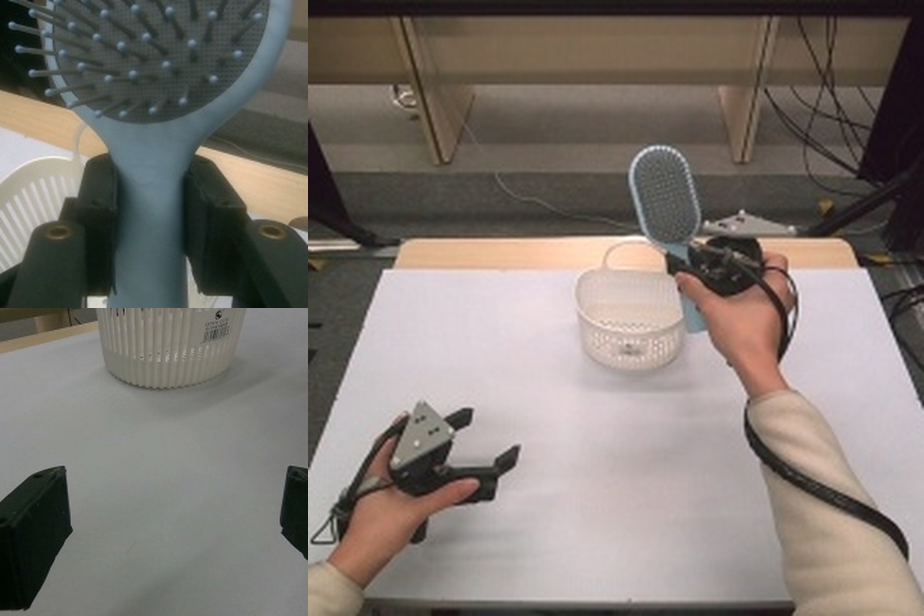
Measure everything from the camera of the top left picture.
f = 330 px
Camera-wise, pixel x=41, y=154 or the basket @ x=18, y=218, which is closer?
basket @ x=18, y=218
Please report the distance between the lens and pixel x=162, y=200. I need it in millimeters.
90
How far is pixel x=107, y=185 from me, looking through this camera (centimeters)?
8.4
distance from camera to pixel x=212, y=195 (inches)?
3.2
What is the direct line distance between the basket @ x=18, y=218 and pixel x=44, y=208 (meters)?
0.023
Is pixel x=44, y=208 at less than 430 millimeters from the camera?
Yes
